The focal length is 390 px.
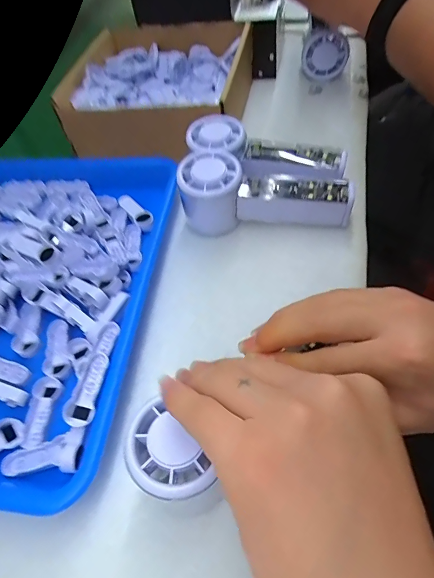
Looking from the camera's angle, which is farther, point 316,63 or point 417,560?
point 316,63

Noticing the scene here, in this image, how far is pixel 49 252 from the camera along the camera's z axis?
34.9 centimetres

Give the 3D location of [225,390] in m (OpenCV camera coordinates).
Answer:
(0.004, 0.044, 0.171)

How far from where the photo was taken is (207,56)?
0.515 meters

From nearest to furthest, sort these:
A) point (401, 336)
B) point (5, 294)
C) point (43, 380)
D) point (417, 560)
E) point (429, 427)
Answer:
point (417, 560)
point (401, 336)
point (429, 427)
point (43, 380)
point (5, 294)

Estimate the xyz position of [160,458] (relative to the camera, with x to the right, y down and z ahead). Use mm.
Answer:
(-30, 90, 207)

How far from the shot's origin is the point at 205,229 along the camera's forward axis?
379 millimetres

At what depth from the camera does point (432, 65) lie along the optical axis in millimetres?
361

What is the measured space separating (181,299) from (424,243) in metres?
0.430

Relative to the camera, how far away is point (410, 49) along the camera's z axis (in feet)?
1.208

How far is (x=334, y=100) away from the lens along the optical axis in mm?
492

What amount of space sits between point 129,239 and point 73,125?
0.551 feet

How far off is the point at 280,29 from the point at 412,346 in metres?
0.587

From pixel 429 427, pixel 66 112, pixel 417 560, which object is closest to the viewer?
pixel 417 560

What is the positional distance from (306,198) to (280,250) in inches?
1.98

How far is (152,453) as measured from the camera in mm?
209

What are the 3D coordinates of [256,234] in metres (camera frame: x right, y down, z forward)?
(0.037, -0.051, 0.365)

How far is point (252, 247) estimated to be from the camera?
35.9 cm

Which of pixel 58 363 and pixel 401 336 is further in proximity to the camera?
pixel 58 363

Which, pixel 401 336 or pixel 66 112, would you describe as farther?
pixel 66 112

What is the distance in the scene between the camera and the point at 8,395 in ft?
0.936

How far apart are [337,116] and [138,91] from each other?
9.91 inches

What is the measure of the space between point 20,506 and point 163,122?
35.7 centimetres
